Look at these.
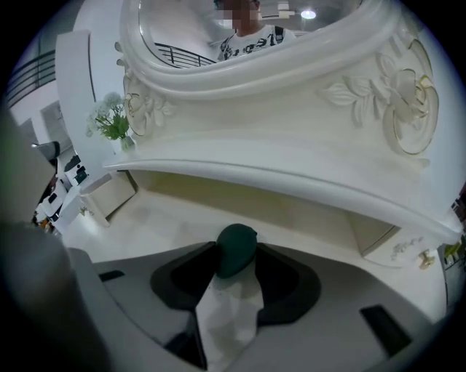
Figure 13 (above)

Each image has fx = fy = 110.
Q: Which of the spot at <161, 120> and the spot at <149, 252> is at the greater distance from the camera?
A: spot at <161, 120>
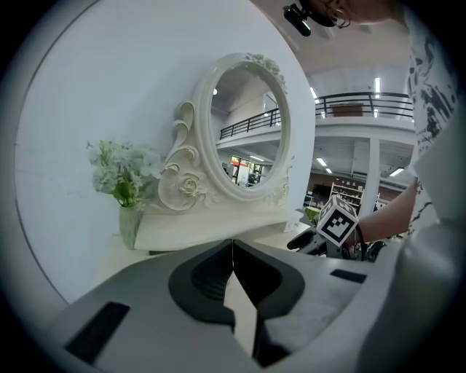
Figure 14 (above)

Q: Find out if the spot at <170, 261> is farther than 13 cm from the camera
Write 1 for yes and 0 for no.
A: 0
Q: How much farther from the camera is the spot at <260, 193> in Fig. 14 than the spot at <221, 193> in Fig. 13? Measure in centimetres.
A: 29.9
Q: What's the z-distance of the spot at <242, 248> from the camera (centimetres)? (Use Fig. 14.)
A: 8.6
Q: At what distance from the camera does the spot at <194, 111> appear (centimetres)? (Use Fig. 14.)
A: 25.9
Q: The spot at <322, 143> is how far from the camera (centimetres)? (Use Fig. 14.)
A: 268.4
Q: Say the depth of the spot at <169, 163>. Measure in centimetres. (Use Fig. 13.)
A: 8.8
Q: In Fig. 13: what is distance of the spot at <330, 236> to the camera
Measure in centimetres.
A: 10.2
